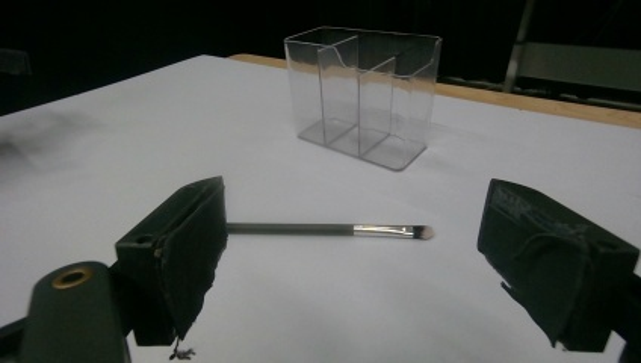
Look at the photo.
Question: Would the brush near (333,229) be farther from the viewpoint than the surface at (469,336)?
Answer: Yes.

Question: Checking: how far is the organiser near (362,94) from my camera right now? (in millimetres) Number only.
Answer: 272

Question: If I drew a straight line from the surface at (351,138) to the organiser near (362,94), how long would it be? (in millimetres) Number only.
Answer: 47

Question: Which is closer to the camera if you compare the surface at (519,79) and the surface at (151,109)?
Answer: surface at (151,109)

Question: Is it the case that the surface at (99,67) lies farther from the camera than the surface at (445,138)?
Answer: Yes.

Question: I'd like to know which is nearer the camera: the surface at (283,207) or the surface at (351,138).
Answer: surface at (283,207)

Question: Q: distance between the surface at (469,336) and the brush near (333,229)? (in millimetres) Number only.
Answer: 107

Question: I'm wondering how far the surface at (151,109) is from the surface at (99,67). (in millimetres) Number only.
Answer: 761

